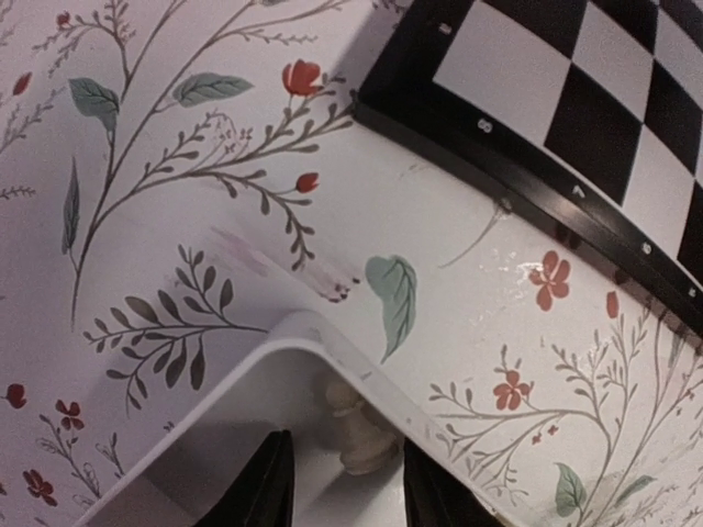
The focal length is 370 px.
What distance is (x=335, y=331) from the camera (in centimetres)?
9.4

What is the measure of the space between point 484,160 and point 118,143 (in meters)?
0.10

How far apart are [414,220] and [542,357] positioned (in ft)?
0.19

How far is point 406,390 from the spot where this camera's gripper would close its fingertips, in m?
0.02

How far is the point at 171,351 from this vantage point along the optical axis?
0.310 ft

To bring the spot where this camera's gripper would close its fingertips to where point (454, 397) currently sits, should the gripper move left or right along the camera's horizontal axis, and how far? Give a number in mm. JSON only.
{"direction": "right", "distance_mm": 30}

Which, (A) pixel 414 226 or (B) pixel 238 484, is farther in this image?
(A) pixel 414 226

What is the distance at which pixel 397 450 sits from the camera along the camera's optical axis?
97 mm

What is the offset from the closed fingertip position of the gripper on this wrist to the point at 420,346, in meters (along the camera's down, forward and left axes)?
(-0.028, 0.006, -0.019)

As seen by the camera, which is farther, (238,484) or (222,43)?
(222,43)

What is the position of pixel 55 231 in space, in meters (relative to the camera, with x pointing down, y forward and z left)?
(-0.008, 0.091, 0.090)

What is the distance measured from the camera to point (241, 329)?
9.6 centimetres

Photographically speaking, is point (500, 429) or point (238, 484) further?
point (500, 429)

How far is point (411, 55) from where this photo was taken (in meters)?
0.08

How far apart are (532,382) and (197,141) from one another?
12.1 centimetres

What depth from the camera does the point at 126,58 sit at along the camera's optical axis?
92 millimetres

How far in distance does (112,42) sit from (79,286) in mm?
78

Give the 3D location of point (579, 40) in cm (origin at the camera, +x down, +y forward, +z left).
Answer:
(-6.6, 8.5, -7.0)

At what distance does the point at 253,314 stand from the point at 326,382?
2.6cm

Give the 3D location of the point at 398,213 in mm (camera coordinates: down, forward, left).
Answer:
(-12, 98, -13)

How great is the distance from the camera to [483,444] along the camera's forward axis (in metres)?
0.10

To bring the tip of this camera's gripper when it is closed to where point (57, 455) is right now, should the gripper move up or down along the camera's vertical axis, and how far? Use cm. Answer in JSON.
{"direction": "down", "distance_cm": 1.7}

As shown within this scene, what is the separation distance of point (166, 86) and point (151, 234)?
0.143 ft

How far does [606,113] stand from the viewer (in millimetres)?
86

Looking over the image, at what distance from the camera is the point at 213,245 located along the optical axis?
0.10 meters
